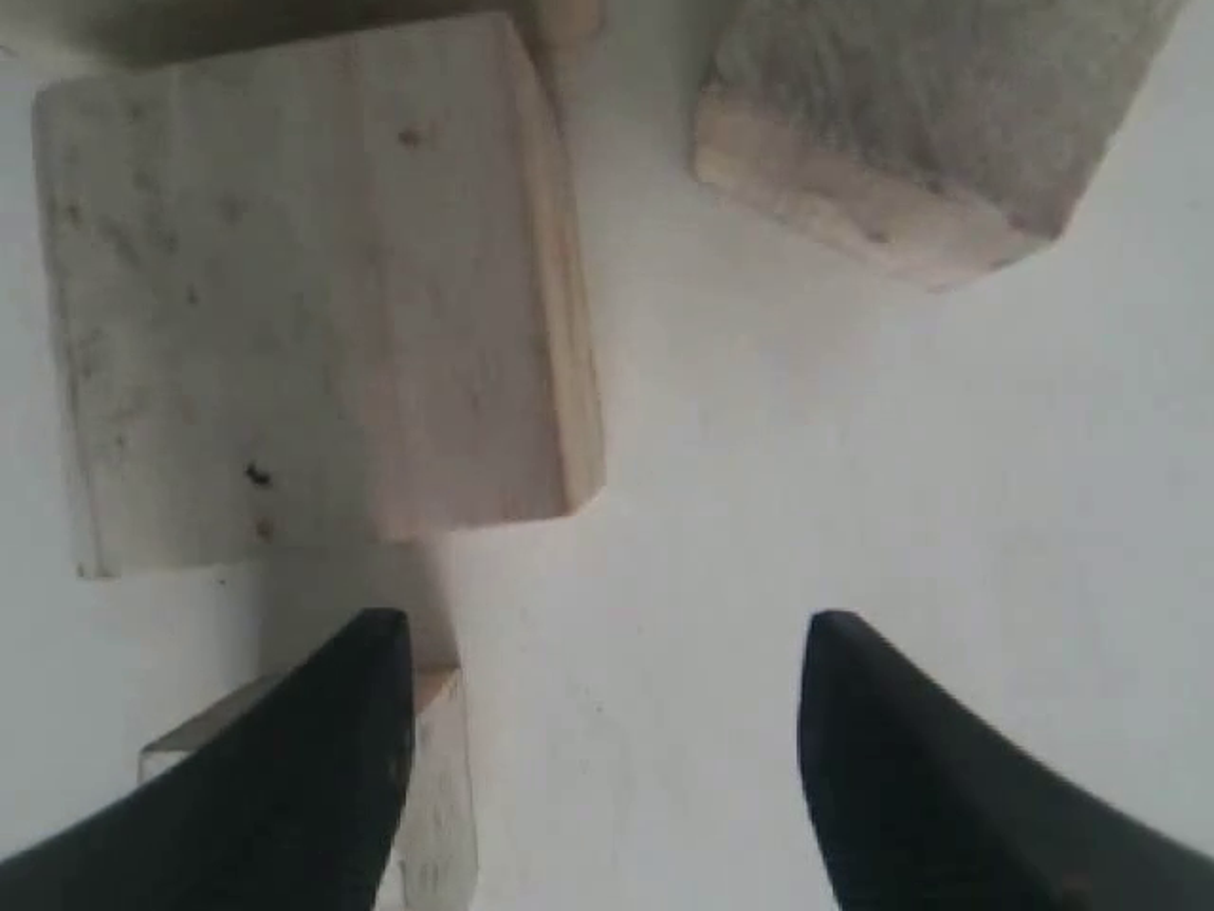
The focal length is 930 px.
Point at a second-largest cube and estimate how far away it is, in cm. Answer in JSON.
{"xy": [306, 285], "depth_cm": 10.8}
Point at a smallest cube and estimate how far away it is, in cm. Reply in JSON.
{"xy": [439, 799], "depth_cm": 14.5}
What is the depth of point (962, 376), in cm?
16.0
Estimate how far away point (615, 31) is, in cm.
16.6
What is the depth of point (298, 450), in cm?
11.0
